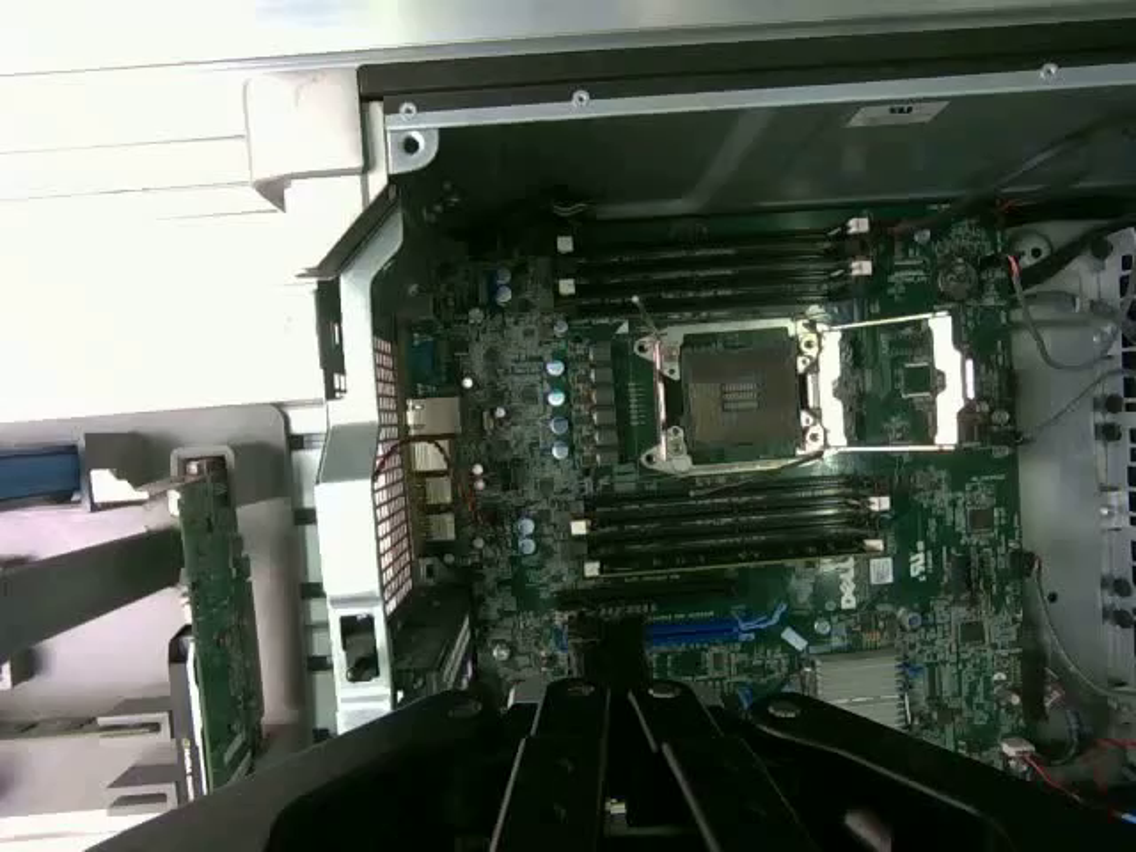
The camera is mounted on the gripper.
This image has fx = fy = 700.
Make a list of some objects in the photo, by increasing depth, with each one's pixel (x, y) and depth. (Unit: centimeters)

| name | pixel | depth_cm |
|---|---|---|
| green computer motherboard | [771, 453] | 35.3 |
| silver heatsink | [867, 684] | 35.4 |

